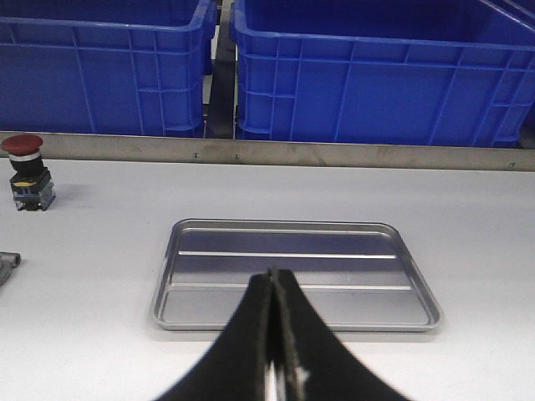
Relative to my gripper, is the red-capped push button @ (21, 145) on the left or the right?
(a) left
(b) right
Answer: a
How far is the fingertip position from the tray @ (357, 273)?
(a) 46.7 cm
(b) 74.3 cm
(c) 118.2 cm
(d) 29.3 cm
Answer: d
Would the red-capped push button @ (21, 145) remain out ahead of the end effector after it moves 20 cm forward?
(a) Yes
(b) No
Answer: a
